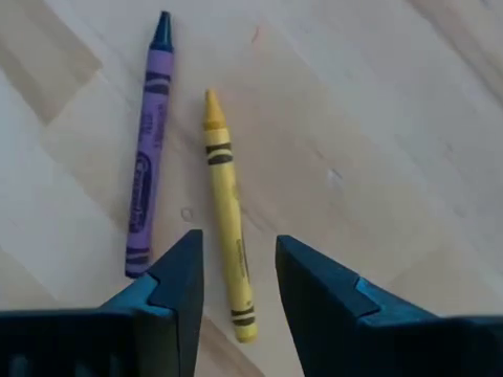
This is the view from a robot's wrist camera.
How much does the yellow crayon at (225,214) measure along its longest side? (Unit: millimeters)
94 millimeters
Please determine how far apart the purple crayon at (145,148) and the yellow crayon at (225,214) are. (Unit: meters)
0.036 meters
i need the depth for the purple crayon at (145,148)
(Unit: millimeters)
116 millimeters
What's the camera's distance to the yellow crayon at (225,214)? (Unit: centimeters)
11.7 centimeters
